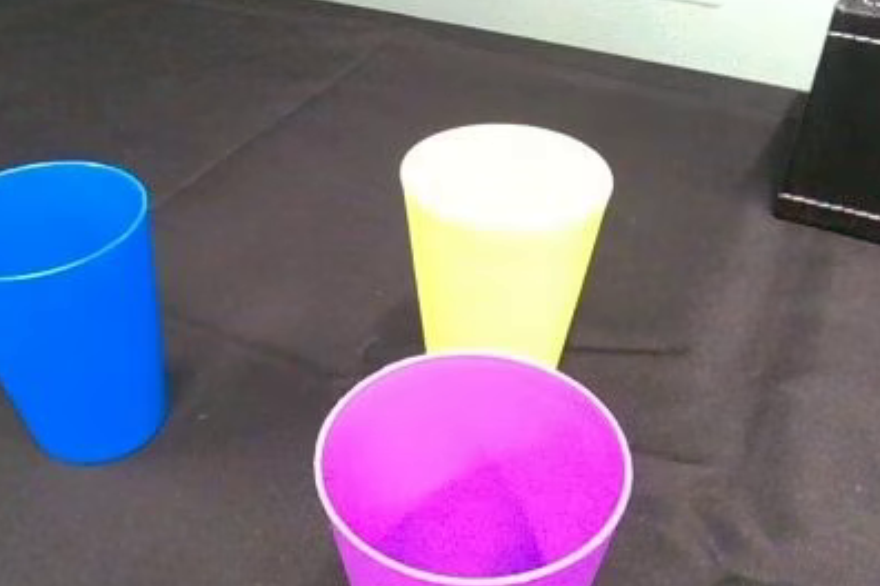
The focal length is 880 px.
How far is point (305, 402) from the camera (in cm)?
30.9
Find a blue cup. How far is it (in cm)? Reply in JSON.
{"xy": [36, 249], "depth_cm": 28.3}
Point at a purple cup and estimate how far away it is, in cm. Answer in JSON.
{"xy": [472, 469], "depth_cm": 22.0}
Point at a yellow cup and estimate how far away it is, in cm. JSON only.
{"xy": [505, 203], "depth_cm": 29.8}
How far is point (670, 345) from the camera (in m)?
0.331
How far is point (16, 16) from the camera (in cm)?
61.1
